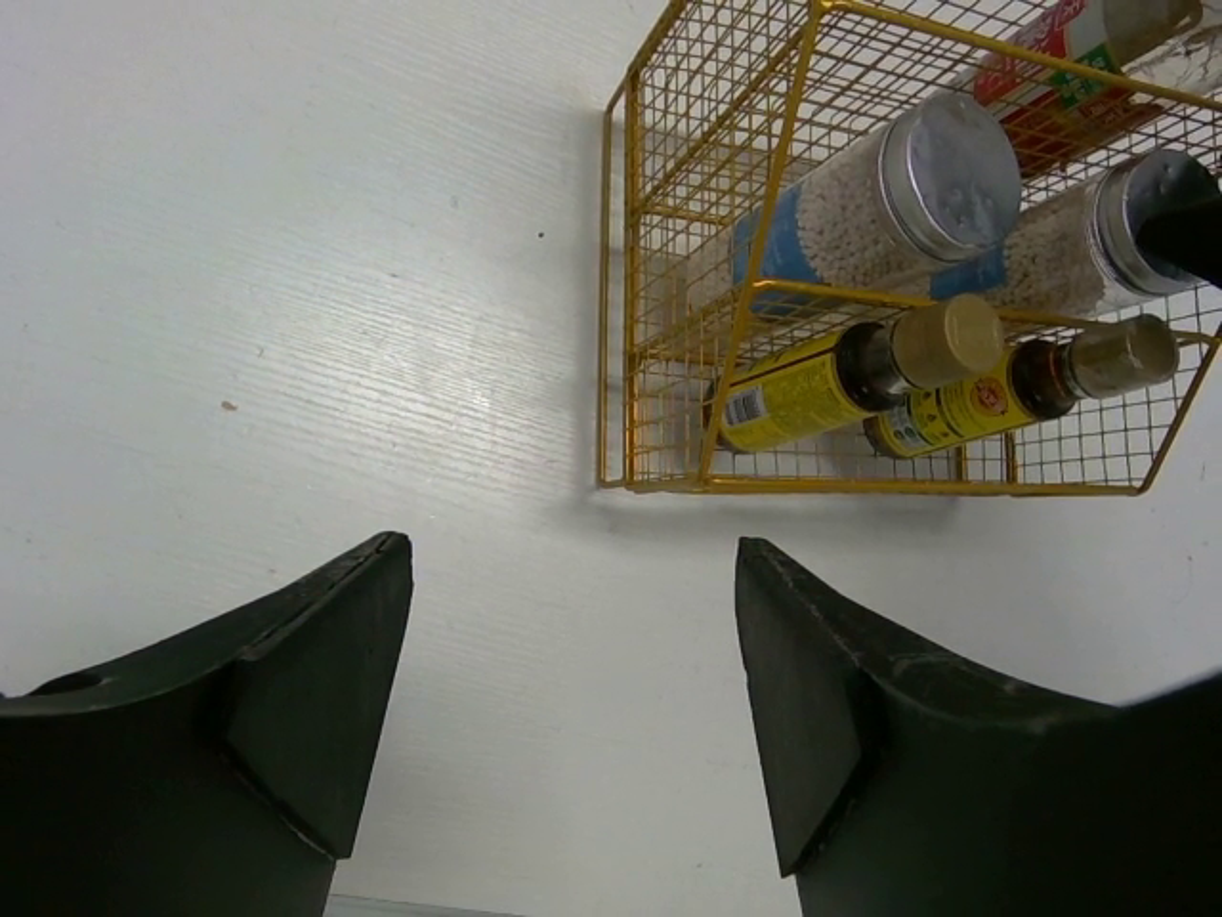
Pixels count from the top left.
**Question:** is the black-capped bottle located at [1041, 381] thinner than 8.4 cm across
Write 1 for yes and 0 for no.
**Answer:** 1

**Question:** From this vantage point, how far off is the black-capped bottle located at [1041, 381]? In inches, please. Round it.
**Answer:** 13 in

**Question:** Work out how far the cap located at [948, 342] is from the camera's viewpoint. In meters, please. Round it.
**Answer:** 0.25 m

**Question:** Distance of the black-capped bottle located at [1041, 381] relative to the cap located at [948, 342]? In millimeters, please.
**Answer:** 97 mm

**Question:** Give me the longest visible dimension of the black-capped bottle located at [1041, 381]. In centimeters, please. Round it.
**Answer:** 15 cm

